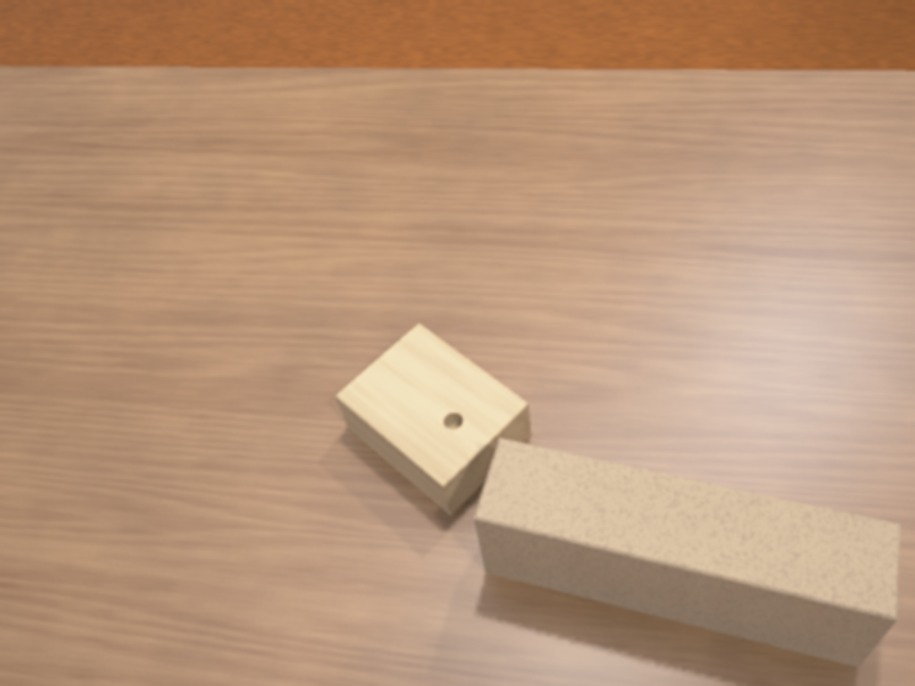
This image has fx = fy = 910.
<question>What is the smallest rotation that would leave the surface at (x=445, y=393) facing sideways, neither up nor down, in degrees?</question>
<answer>~90°.</answer>
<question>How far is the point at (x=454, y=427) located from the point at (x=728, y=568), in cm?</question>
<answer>~12cm.</answer>
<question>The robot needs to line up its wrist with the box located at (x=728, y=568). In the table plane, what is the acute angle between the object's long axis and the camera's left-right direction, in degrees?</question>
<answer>~17°.</answer>
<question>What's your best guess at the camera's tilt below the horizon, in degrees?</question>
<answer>~53°.</answer>
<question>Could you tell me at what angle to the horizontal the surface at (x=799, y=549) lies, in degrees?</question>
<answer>~0°.</answer>
